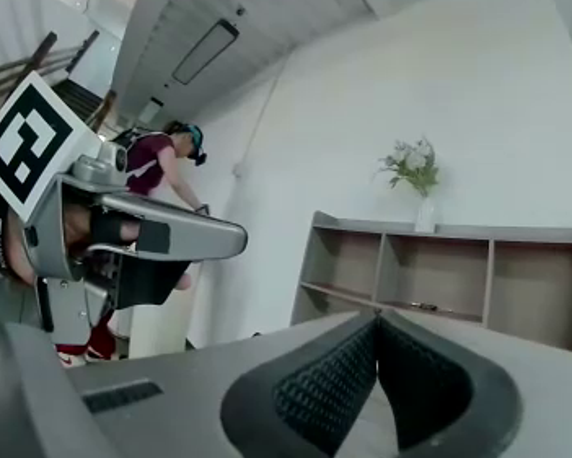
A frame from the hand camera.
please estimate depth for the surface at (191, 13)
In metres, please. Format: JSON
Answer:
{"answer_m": 2.261}
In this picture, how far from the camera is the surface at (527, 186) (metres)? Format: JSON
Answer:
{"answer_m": 0.583}
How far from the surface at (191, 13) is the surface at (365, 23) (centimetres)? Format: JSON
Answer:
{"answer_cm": 202.3}
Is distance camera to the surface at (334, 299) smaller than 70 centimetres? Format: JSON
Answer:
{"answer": false}
